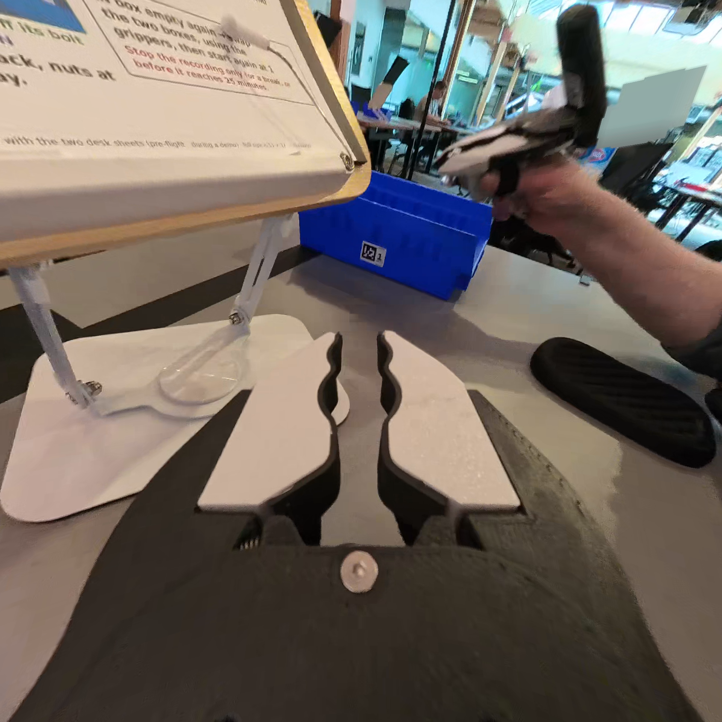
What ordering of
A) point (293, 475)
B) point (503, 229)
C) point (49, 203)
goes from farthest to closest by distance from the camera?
point (503, 229), point (49, 203), point (293, 475)

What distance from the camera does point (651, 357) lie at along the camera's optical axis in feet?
1.474

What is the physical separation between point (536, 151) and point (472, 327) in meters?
0.205

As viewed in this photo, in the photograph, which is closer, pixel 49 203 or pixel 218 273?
pixel 49 203

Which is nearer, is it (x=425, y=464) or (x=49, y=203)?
(x=425, y=464)

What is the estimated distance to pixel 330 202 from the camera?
0.221 metres

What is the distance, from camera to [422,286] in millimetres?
461

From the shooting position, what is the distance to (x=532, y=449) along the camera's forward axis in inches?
2.93

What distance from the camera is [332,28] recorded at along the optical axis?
2029 millimetres

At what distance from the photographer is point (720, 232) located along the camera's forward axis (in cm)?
447.4

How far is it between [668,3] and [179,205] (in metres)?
8.063

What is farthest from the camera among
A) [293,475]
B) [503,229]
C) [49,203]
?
[503,229]

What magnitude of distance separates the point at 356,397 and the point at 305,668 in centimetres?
24.6

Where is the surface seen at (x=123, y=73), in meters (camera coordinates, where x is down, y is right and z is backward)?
(-0.120, -0.099, -0.126)

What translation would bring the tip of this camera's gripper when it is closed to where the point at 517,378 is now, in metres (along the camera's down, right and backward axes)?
(0.031, 0.183, -0.211)

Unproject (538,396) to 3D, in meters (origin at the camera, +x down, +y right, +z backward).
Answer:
(0.039, 0.197, -0.336)

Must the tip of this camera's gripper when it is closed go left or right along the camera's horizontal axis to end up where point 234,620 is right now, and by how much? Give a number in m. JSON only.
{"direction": "left", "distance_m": 0.018}

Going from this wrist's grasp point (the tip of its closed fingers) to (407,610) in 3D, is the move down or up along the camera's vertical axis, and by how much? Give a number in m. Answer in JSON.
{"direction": "down", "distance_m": 0.048}

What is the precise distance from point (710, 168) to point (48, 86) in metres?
7.819

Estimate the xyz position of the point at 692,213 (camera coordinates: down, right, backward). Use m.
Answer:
(-2.257, 5.087, -4.643)

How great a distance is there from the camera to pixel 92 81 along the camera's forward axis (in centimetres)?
11.8

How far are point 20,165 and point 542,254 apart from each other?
2.560 metres

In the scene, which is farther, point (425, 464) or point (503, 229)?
point (503, 229)

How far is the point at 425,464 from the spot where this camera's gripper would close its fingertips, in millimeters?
81

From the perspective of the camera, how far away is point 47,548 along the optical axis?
164 millimetres

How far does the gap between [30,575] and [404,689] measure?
220 mm

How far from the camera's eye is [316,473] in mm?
68
